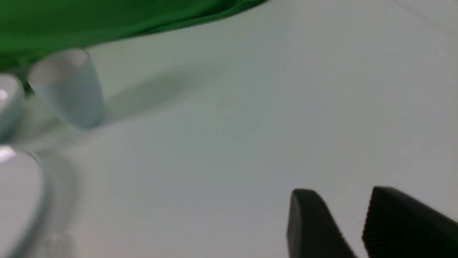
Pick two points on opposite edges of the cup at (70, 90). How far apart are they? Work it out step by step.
Actual size ≈ 6.4 cm
Endpoints: (46, 101), (99, 79)
Size in the image = √((99 − 46)² + (101 − 79)²) = 57 px
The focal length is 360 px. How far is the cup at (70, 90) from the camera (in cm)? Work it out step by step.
Distance = focal length × actual size / size in the image = 360 × 6.4 / 57 = 40.4 cm
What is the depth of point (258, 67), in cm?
46.1
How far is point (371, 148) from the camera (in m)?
0.301
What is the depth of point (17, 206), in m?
0.365
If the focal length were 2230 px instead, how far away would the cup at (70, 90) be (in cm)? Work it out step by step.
Distance = focal length × actual size / size in the image = 2230 × 6.4 / 57 = 250.4 cm
